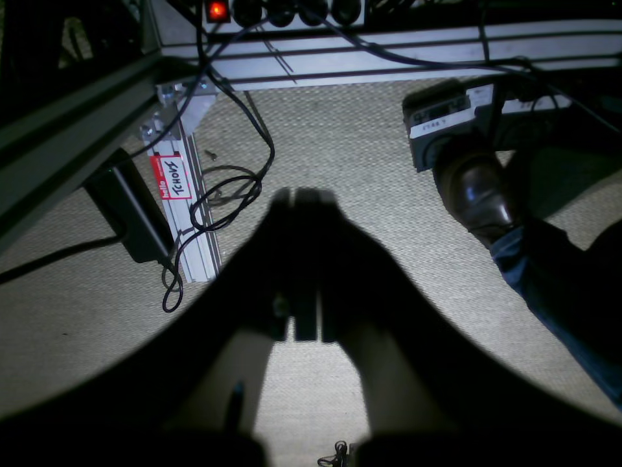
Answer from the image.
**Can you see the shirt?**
no

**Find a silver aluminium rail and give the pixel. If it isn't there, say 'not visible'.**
column 181, row 207

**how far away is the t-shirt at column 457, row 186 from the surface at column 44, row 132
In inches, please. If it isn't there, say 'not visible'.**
not visible

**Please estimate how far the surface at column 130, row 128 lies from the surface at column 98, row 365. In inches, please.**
31.0 inches

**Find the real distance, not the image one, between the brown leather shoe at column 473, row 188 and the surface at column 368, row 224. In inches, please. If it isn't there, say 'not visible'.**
8.8 inches

